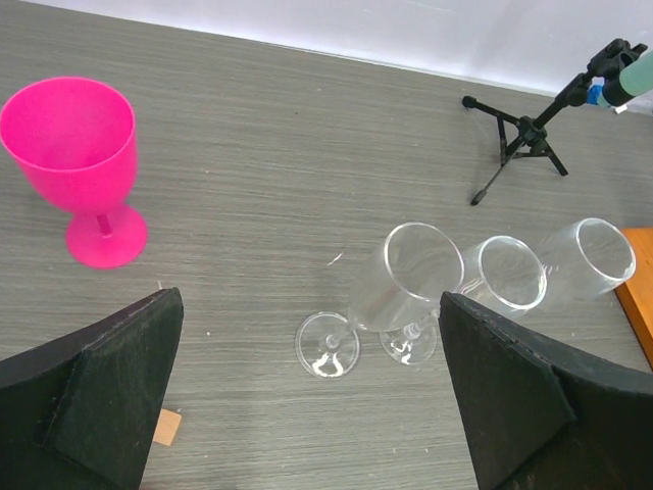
For this photo, is the point at (72, 471) or the point at (602, 23) closer to the camera?
A. the point at (602, 23)
B. the point at (72, 471)
B
closer to camera: the point at (24, 384) or the point at (410, 42)?
A. the point at (24, 384)
B. the point at (410, 42)
A
Tell me how far into the scene the point at (645, 385) sits, measured from the camera.
A. 1.4 inches
B. 2.8 inches
C. 1.9 inches
D. 1.0 inches
B
is the camera less than 9 inches away from the point at (382, 219)
A. No
B. Yes
A
